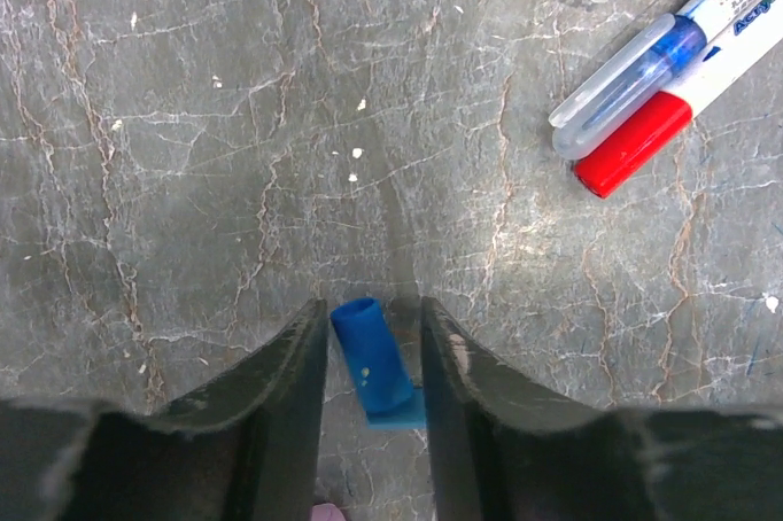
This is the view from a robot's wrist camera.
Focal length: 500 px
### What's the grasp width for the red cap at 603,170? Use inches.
My estimate is 0.4 inches.

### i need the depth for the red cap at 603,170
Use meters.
0.134 meters from the camera.

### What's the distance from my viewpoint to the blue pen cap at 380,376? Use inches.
It's about 5.5 inches away.

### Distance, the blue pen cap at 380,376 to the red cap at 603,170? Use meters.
0.083 meters or so.

